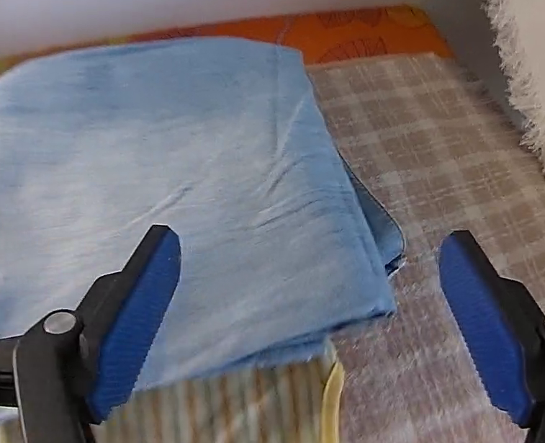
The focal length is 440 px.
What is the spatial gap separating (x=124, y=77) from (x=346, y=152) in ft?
0.61

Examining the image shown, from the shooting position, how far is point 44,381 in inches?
2.51

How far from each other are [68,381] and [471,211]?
33.4cm

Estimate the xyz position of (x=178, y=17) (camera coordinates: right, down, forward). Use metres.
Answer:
(-0.097, -0.196, 0.394)

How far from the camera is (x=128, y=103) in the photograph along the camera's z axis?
0.27m

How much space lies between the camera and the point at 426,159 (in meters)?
0.35

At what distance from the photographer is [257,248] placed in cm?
22.0

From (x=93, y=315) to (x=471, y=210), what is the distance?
323 millimetres

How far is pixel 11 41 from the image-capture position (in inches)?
14.38

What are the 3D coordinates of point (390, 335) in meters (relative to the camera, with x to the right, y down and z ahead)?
(0.080, 0.082, 0.293)

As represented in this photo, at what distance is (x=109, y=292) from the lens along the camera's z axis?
8.6cm

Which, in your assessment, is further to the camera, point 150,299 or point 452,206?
point 452,206

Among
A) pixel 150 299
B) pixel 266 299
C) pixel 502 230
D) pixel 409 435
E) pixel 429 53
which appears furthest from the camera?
pixel 429 53

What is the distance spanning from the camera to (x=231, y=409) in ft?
0.83

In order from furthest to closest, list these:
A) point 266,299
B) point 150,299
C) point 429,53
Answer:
point 429,53 → point 266,299 → point 150,299

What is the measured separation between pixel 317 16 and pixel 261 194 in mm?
282

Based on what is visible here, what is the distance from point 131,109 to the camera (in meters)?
0.26

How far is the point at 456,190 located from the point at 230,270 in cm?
22.0

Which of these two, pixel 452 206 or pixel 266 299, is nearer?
pixel 266 299

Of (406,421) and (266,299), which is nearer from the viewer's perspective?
(266,299)

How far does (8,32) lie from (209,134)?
28.2cm

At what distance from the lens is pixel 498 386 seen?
2.88 inches

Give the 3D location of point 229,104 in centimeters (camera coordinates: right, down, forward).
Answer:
(-2.7, -7.2, 26.4)
